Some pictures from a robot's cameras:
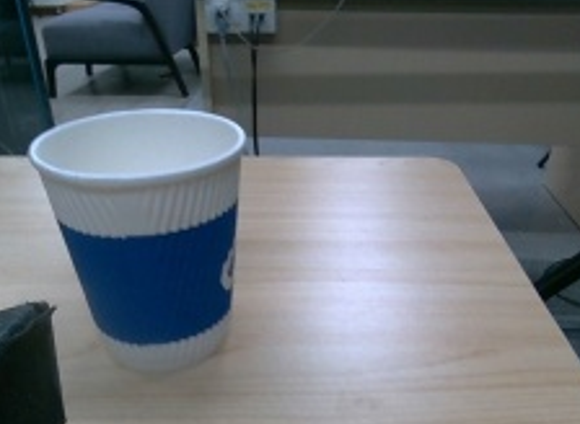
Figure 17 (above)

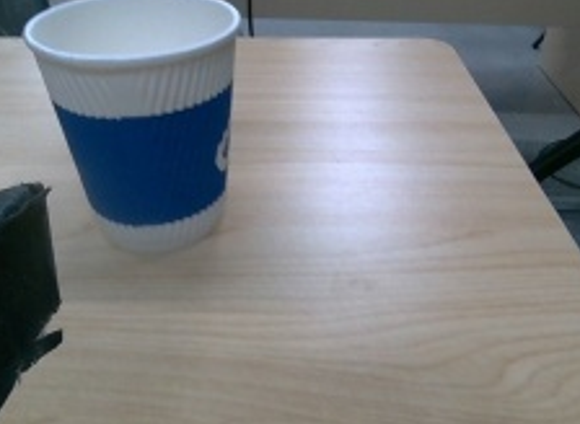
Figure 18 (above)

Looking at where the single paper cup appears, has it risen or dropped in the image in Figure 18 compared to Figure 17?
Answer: Risen.
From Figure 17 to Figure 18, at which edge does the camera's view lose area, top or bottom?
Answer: Top.
